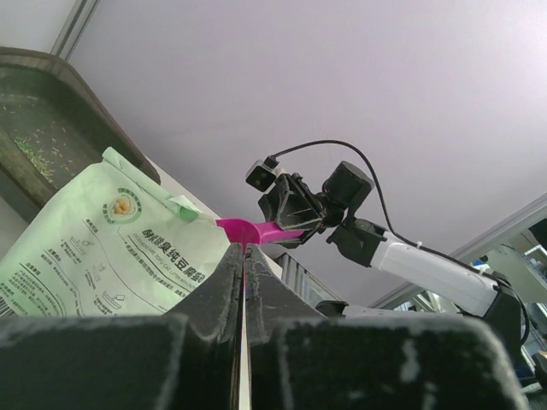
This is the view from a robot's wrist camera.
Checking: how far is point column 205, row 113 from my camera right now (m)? That's 0.852 m.
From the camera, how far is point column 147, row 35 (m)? Somewhere near 0.783 m.
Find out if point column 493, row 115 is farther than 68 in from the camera no
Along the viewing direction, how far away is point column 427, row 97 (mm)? Somewhere near 804 mm.
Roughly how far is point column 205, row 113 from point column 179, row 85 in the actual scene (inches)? My estimate is 3.3 in.
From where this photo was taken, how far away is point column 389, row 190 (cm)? It's 90.5 cm away.
